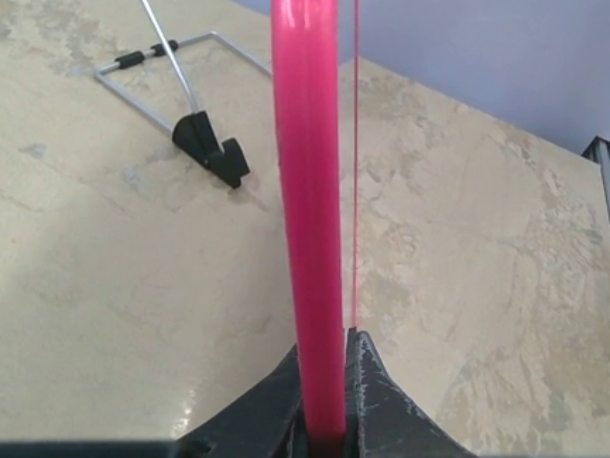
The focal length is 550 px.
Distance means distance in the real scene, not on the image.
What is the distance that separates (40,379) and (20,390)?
11 mm

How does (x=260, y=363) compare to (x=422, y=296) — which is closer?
(x=260, y=363)

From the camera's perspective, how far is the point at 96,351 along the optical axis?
1.127 feet

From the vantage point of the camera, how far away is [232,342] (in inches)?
14.53

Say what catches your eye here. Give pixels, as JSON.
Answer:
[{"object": "wire stand", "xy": [174, 67]}]

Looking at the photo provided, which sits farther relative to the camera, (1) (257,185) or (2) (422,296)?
(1) (257,185)

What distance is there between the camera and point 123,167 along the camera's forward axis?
449 mm

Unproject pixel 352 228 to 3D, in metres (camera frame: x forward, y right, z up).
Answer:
(0.472, 0.041, 0.000)

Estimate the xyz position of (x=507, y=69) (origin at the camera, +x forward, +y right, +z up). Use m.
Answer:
(0.672, 0.254, 0.199)

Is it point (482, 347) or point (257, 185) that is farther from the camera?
point (257, 185)

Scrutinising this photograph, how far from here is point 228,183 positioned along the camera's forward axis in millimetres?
464

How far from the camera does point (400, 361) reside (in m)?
0.392

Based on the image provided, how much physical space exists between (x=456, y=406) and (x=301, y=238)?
352mm

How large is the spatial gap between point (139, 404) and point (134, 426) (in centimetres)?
1.3

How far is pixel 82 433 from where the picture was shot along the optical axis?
0.310 metres

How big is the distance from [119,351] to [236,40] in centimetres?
39.3

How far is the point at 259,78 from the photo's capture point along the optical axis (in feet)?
1.917

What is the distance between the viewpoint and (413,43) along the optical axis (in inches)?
26.95
